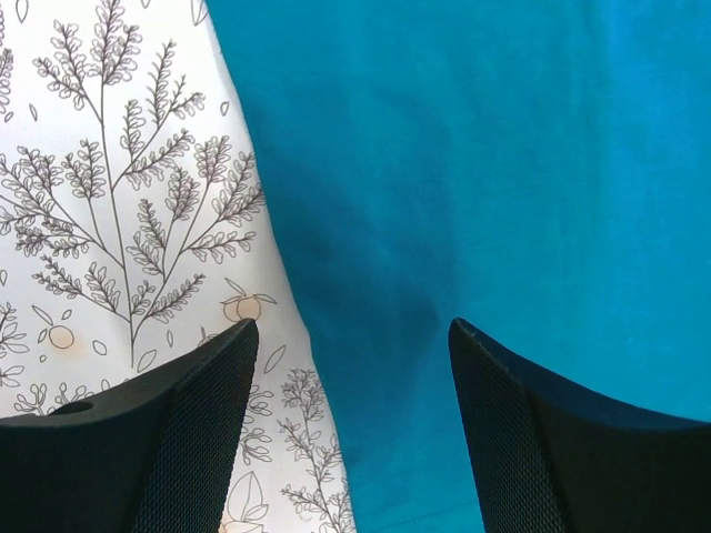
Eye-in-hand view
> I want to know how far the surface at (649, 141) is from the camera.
146 mm
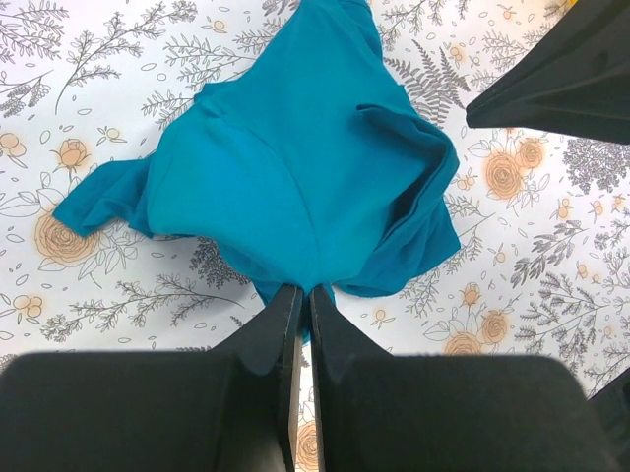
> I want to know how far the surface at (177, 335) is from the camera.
273 mm
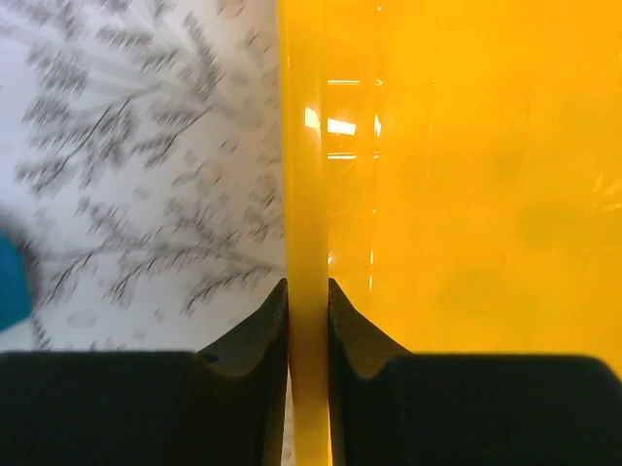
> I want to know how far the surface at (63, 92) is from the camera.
136 mm
